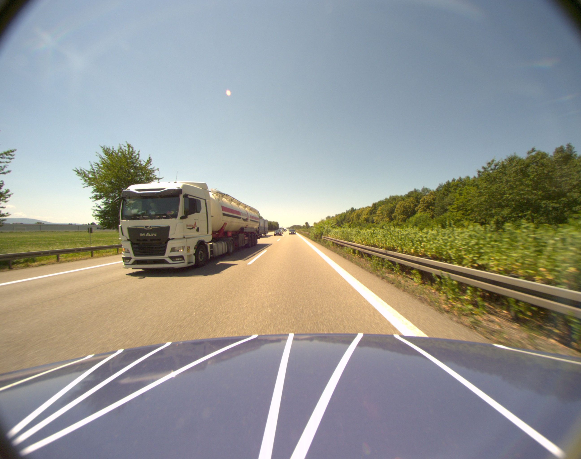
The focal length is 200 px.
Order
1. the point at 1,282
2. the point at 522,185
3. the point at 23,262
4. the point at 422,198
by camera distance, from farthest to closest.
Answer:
the point at 422,198
the point at 522,185
the point at 23,262
the point at 1,282

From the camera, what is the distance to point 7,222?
1348 cm

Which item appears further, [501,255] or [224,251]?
[224,251]

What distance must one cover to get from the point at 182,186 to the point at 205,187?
1311mm

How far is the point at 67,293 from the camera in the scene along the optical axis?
231 inches

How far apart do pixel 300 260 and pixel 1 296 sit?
9873mm

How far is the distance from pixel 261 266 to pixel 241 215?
7.01 m

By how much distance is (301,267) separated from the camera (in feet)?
28.3

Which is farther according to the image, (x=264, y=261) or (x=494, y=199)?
(x=494, y=199)

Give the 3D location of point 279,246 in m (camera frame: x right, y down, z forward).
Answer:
(-1.15, 1.37, 19.23)

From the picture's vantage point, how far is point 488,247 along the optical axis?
3.98 metres

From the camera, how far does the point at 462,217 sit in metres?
45.8

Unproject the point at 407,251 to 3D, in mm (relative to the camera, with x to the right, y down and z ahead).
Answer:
(3367, 581, 5945)

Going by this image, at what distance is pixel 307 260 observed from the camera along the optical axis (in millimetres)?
10522

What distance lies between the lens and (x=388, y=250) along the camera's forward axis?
678 centimetres

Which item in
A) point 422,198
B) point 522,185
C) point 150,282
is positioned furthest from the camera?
point 422,198

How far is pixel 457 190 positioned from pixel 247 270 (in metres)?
61.0

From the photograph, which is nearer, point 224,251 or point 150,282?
point 150,282

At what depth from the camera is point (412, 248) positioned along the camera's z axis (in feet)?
18.8

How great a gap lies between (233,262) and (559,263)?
10.4m

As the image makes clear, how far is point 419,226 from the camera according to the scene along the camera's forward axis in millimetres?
39923

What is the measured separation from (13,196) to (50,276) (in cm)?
1115

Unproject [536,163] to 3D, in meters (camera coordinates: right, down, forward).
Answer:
(31.82, -8.79, 26.47)
